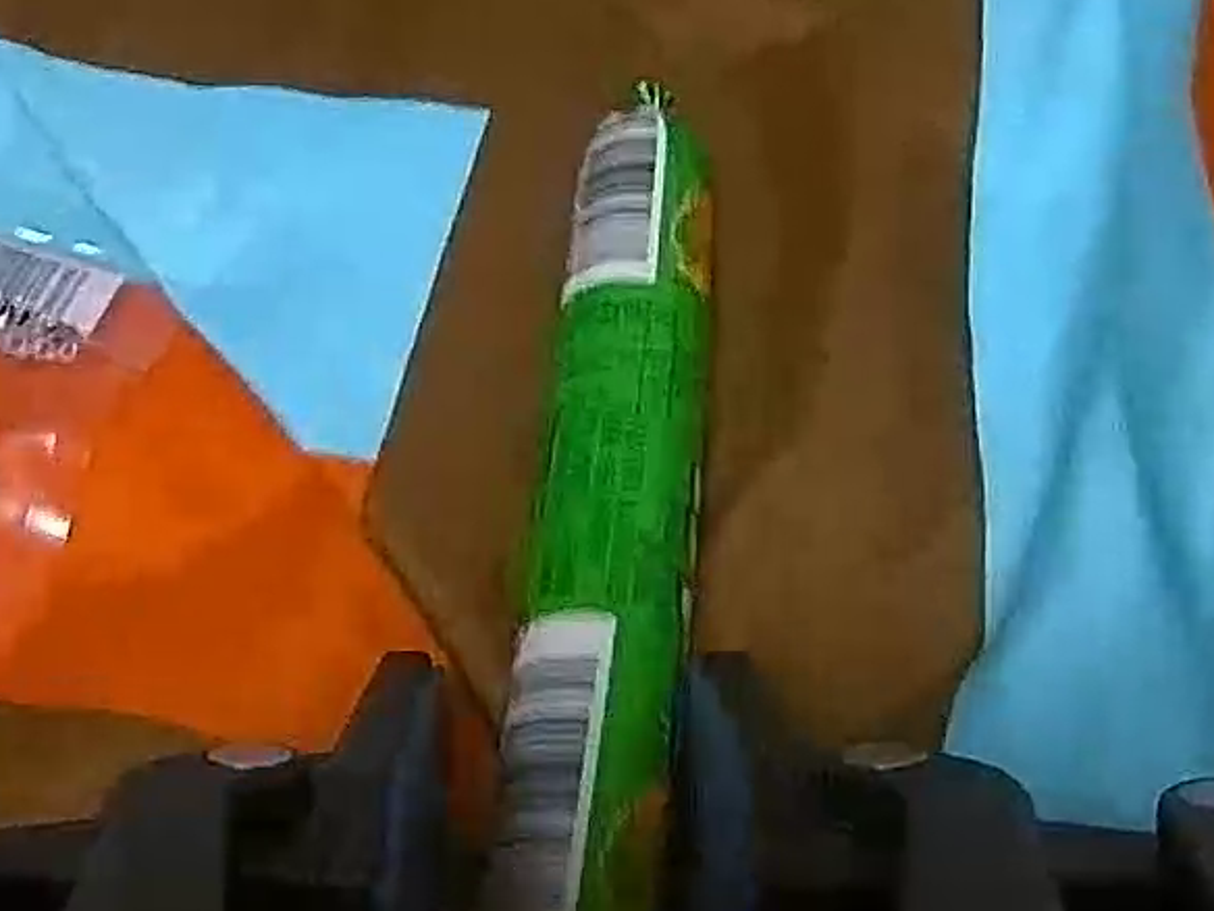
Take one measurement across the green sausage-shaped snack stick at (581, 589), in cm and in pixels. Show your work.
Real size ≈ 1.7 cm
Opposite edges: (520, 581), (693, 605)
Size in pixels = √((693 − 520)² + (605 − 581)²) = 175 px
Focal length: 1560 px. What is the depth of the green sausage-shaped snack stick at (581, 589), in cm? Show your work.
Distance = focal length × real size / size in pixels = 1560 × 1.7 / 175 = 15.2 cm
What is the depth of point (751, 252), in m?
0.20
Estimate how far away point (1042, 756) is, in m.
0.14
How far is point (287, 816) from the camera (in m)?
0.10
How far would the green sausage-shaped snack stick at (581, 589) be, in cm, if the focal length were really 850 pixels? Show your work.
Distance = focal length × real size / size in pixels = 850 × 1.7 / 175 = 8.3 cm
